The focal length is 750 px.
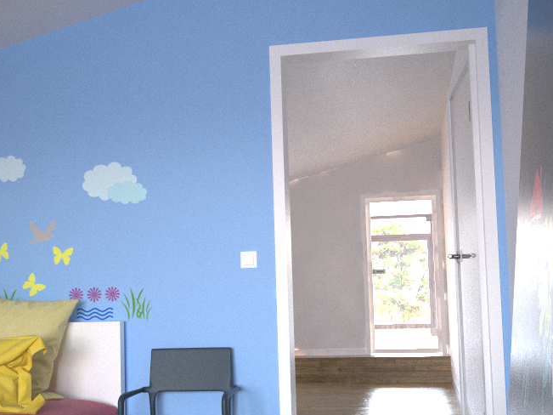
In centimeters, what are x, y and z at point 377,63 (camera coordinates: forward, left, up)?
(598, -80, 114)

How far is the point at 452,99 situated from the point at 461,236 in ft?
2.66

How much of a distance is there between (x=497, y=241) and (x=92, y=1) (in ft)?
7.41

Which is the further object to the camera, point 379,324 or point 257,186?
point 379,324

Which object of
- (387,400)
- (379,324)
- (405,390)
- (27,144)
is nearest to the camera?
(27,144)

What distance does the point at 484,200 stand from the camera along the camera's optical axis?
11.3ft

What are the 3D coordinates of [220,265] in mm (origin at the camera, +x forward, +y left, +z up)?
(3659, 273, -284)

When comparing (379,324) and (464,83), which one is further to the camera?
(379,324)

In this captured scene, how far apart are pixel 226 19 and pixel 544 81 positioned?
221 centimetres

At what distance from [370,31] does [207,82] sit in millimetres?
832

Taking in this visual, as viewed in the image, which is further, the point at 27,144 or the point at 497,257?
the point at 27,144

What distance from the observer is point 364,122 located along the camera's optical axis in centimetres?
790

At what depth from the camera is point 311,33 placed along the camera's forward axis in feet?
12.1

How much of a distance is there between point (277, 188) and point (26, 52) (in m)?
1.52

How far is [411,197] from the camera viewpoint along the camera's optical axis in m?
10.0

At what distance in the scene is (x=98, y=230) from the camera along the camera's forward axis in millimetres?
3789

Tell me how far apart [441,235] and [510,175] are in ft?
22.1

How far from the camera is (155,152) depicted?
3772 millimetres

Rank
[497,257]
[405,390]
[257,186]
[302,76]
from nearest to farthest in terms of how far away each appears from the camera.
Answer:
[497,257] → [257,186] → [302,76] → [405,390]

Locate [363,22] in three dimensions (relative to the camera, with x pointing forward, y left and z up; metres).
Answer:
(3.65, -0.42, 0.89)

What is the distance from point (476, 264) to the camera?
3.67 metres

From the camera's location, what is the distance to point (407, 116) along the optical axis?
8.16 metres

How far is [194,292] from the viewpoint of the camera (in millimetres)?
3669
